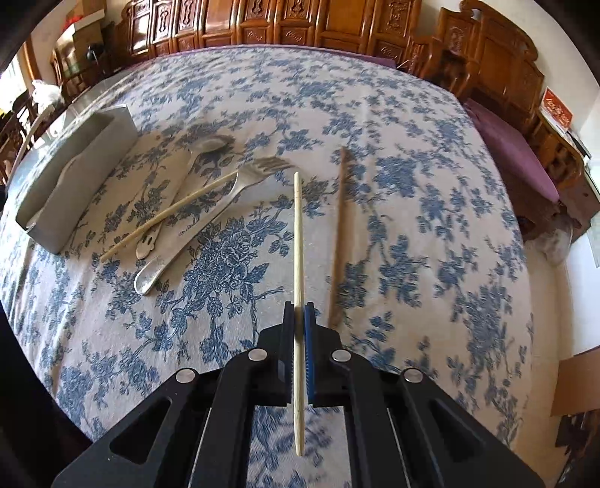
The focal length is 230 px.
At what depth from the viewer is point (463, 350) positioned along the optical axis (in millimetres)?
139

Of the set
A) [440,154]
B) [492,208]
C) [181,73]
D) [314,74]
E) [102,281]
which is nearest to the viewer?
[102,281]

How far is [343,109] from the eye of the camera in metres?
0.27

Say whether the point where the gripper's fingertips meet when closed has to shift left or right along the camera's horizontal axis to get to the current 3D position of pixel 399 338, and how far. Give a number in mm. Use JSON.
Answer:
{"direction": "right", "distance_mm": 70}

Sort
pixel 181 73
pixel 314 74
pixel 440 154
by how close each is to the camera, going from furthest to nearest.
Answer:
pixel 181 73, pixel 314 74, pixel 440 154

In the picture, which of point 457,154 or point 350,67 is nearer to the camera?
point 457,154

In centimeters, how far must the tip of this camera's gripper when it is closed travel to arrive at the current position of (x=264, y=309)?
3.2

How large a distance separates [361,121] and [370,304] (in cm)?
23.8

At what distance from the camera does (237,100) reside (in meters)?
0.28

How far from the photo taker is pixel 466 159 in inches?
9.94

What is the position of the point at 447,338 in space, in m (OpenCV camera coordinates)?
(0.115, 0.066, 0.144)

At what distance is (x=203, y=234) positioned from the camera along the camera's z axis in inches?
6.85

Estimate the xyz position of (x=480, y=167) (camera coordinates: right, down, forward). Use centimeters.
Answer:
(27.5, -13.0, 25.0)

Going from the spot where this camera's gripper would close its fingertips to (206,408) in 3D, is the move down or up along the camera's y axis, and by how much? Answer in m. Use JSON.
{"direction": "down", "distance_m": 0.019}

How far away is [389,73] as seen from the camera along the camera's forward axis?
395 mm

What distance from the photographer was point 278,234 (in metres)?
0.18

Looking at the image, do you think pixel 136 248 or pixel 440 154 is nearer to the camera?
pixel 136 248

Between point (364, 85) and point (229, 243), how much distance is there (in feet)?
1.26

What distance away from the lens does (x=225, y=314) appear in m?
0.15

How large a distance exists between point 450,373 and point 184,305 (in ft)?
0.68

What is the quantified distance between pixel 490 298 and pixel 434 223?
9.4 cm

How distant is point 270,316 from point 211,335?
0.04 metres

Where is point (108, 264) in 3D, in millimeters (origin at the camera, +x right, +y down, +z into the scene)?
(-172, 10, 157)

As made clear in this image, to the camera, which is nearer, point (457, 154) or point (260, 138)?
point (260, 138)

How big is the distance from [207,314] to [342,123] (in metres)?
0.26

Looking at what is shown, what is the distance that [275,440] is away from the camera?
11.1cm

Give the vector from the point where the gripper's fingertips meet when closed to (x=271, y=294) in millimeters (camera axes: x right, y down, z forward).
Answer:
(-20, -9, 27)
